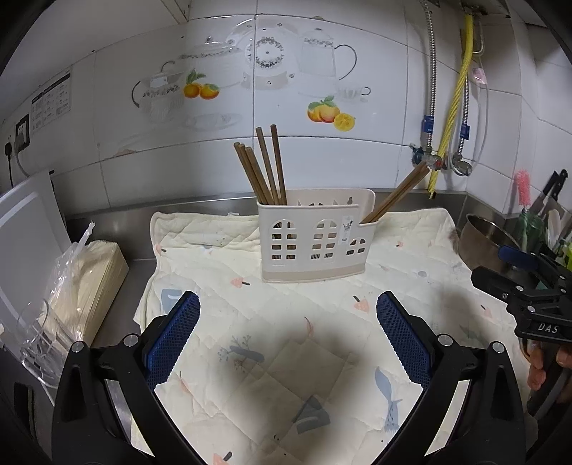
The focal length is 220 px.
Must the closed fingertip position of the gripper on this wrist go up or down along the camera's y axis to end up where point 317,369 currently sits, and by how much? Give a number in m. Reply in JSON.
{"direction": "down", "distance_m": 0.135}

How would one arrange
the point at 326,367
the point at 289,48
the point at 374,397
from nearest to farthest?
the point at 374,397 < the point at 326,367 < the point at 289,48

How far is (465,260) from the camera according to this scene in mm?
392

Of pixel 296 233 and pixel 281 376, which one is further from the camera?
pixel 296 233

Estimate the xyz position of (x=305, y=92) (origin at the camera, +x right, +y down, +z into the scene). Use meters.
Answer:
(0.032, -0.252, 0.343)

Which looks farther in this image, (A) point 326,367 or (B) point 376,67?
(B) point 376,67

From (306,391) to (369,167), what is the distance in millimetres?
431

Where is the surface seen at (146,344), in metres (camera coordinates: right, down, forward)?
(-0.054, 0.043, 0.063)

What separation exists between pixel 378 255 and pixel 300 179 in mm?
226

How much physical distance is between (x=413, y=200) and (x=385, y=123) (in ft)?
0.67

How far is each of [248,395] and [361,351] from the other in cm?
15.5

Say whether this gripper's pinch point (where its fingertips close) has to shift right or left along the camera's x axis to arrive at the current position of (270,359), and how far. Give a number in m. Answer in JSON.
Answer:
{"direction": "left", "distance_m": 0.022}

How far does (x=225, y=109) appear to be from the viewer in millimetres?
332

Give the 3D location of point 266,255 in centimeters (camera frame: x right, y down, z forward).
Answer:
(-3.4, 3.9, 34.2)

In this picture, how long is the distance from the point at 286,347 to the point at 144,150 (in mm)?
412

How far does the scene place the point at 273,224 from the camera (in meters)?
0.31

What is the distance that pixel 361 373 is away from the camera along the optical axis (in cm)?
21.9

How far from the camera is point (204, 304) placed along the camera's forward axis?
1.016 feet

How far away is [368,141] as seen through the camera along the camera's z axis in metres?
0.41

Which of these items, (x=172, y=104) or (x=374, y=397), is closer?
(x=374, y=397)

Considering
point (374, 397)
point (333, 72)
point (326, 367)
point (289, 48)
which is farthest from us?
point (333, 72)

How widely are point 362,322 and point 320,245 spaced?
0.444 ft

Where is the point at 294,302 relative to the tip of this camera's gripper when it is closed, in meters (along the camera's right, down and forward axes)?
(0.009, 0.076, 0.200)

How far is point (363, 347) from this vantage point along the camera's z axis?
9.99 inches

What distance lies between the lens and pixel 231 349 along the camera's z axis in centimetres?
25.0

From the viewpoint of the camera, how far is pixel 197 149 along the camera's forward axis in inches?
14.08

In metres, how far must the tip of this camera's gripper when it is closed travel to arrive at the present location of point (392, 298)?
0.06
